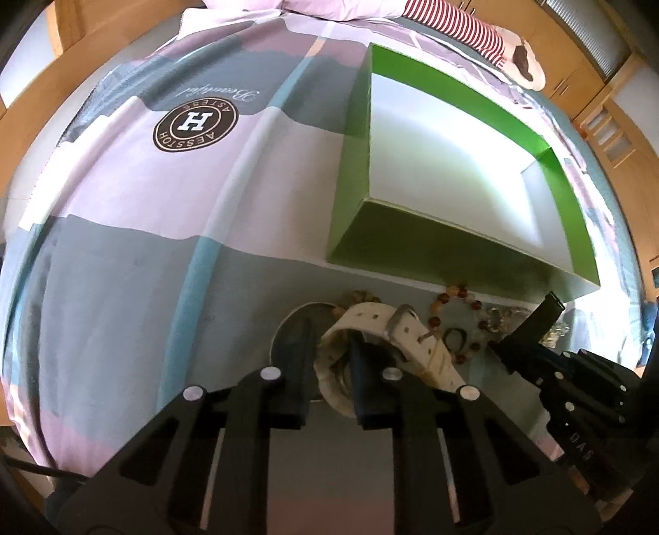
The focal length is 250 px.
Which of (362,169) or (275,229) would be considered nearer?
(362,169)

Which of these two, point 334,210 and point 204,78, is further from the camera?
point 204,78

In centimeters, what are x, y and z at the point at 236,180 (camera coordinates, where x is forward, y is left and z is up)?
(15.8, 6.3, 5.5)

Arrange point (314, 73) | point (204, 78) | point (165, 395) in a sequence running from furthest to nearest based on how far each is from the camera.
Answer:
point (314, 73) → point (204, 78) → point (165, 395)

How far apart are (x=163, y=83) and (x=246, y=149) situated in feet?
0.492

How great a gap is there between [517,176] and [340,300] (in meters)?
0.316

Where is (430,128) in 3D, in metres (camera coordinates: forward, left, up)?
(0.244, -0.116, 0.153)

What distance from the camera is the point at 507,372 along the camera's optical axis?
0.163 metres

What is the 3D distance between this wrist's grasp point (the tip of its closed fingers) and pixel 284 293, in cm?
3.5

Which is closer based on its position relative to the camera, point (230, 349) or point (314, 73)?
point (230, 349)

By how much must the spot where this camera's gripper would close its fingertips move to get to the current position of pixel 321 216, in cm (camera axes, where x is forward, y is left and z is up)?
(4.1, 0.5, 6.6)

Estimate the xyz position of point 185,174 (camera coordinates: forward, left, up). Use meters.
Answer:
(0.160, 0.107, 0.065)

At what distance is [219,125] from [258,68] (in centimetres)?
11.8

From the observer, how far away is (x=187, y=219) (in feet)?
0.487

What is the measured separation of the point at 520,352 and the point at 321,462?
141 millimetres

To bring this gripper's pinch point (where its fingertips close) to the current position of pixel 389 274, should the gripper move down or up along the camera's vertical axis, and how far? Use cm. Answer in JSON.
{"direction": "up", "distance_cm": 2.7}

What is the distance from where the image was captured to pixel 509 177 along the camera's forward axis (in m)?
0.259

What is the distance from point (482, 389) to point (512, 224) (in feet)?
0.587

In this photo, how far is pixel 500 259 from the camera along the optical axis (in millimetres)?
122

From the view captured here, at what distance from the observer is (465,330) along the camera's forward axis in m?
0.168

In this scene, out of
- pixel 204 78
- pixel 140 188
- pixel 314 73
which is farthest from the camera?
pixel 314 73

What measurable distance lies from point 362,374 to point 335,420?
72mm

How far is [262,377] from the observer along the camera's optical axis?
2.93 inches

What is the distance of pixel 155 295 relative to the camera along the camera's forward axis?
0.127 m

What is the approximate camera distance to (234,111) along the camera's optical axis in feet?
0.629

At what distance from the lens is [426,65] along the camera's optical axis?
179 millimetres

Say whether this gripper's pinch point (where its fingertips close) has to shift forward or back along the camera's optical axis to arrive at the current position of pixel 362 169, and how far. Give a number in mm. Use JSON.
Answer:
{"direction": "back", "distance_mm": 18}
